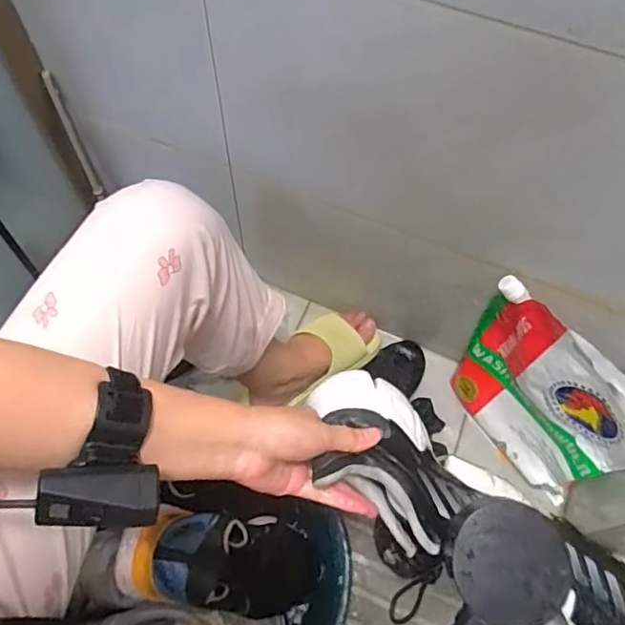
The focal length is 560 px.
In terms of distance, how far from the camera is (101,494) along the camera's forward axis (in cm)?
34.5

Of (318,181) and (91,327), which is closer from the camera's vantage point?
(91,327)

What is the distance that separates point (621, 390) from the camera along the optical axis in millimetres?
606

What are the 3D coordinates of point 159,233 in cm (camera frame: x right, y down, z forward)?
(-12.3, -6.6, 44.8)

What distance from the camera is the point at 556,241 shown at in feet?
1.92

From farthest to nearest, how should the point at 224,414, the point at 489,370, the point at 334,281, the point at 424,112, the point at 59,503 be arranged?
the point at 334,281, the point at 489,370, the point at 424,112, the point at 224,414, the point at 59,503

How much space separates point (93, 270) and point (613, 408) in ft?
1.88

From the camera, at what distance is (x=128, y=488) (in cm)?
35.2

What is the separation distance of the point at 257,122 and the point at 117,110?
0.717 feet

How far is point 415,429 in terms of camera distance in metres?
0.52

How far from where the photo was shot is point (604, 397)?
0.64 metres

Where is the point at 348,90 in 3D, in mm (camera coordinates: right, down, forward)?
(38, -230, 557)

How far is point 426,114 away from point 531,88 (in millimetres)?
110

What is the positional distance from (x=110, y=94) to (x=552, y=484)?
0.81 m

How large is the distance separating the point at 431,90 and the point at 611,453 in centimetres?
50.1

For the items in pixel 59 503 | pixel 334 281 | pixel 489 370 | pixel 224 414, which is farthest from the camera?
pixel 334 281

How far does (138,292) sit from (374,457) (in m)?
0.24

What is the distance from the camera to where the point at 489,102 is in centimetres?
47.6

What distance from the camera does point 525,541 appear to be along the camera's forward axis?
0.43 meters

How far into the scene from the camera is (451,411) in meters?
0.91

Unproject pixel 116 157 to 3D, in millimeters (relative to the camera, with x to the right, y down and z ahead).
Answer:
(-277, -222, 780)

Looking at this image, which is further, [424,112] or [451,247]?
[451,247]

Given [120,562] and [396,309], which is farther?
[396,309]
